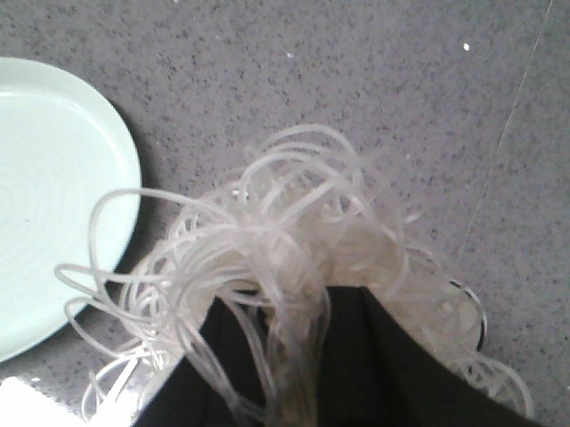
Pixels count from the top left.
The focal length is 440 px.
The surface at (x=415, y=396) and the surface at (x=423, y=358) are 0.014 meters apart.
Relative to the camera, the surface at (x=415, y=396) sits at a depth of 0.074 meters.
The surface at (x=378, y=370) lies at roughly 0.089 meters from the camera.
Seen from the camera, the surface at (x=403, y=294) lies at a depth of 0.183 meters.
The distance between the lens and the surface at (x=485, y=382) is 0.234 meters.
Comparing the surface at (x=423, y=358) and the surface at (x=444, y=318), the more distant object is the surface at (x=444, y=318).
The actual distance between the surface at (x=444, y=318) and the surface at (x=378, y=370) is close to 0.141 meters.
